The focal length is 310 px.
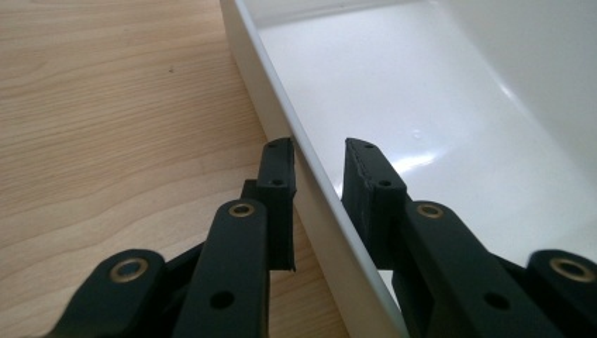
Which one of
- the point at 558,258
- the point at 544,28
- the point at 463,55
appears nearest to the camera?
the point at 558,258

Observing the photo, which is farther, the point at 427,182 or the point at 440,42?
the point at 440,42

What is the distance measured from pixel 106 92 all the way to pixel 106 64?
2.3cm

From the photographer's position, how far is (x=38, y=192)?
6.10 inches

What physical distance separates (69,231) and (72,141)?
0.05 m

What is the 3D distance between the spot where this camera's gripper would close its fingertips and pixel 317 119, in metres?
0.09

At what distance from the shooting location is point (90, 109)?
178 millimetres

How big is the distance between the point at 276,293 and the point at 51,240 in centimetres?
11.2

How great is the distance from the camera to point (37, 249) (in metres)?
0.14

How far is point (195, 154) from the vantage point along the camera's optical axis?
0.17 metres

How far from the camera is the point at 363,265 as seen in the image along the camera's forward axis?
0.08m

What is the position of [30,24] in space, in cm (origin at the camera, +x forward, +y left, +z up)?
(20.0, 17.6, 9.5)

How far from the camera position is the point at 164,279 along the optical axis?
61mm

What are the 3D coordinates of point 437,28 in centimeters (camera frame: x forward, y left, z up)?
(23.6, -10.9, 10.9)

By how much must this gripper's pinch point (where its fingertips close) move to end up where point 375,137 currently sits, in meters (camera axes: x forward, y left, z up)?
(0.076, -0.038, 0.026)

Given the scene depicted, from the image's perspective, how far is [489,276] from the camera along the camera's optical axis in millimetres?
55

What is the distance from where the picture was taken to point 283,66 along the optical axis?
8.00 inches

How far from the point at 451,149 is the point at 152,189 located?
0.18m

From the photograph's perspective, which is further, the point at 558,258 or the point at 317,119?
the point at 317,119

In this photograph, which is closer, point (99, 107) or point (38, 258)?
point (38, 258)

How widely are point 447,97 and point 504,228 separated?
0.301 feet

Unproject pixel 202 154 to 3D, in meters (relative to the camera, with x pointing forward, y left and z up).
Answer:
(0.174, 0.054, 0.008)

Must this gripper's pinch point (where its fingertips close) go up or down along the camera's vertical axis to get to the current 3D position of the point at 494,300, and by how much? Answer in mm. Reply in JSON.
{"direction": "down", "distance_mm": 16}

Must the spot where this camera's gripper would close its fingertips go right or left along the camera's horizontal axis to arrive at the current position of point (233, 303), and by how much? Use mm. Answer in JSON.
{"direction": "left", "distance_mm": 21}

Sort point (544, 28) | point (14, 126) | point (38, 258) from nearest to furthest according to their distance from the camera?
point (38, 258) → point (14, 126) → point (544, 28)

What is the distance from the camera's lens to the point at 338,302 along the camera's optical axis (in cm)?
13.6

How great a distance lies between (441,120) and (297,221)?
11.8cm
